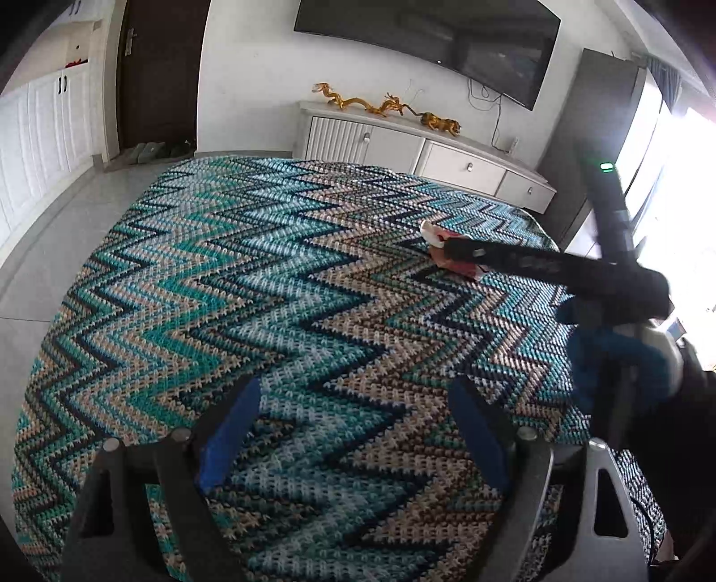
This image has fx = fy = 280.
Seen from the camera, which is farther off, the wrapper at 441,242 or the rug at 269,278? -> Of the wrapper at 441,242 and the rug at 269,278, the one with the larger depth is the wrapper.
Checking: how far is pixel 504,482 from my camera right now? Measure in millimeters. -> The camera sees pixel 504,482 at a depth of 53 millimeters.
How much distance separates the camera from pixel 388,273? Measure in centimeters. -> In this image, the depth of pixel 388,273 is roughly 21.4 centimeters.
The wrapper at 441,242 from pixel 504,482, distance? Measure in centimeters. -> The direct distance between the wrapper at 441,242 and pixel 504,482 works out to 20.1 centimeters.
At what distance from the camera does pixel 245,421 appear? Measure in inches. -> Pixel 245,421 has a depth from the camera of 3.7 inches.
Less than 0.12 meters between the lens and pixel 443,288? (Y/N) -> N
